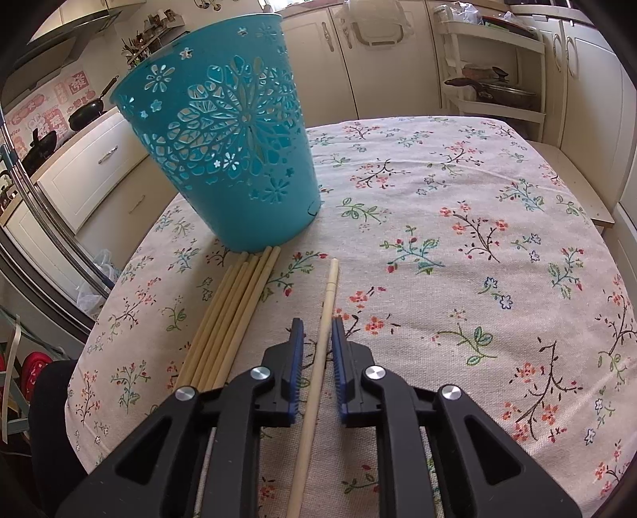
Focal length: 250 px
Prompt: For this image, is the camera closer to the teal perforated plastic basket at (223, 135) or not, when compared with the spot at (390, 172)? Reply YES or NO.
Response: YES

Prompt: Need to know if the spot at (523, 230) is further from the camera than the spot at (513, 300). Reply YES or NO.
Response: YES

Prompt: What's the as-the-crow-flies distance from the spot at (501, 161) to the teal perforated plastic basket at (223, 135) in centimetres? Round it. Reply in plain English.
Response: The straight-line distance between the spot at (501, 161) and the teal perforated plastic basket at (223, 135) is 26 cm.

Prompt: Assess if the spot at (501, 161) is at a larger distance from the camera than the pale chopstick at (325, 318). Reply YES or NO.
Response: YES

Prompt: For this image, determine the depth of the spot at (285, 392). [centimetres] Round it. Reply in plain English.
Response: The distance from the camera to the spot at (285, 392) is 7 cm.

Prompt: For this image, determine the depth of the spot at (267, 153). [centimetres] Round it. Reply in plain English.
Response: The camera sees the spot at (267, 153) at a depth of 14 cm.

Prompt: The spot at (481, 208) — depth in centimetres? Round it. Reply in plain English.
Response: The distance between the camera and the spot at (481, 208) comes out to 16 cm.

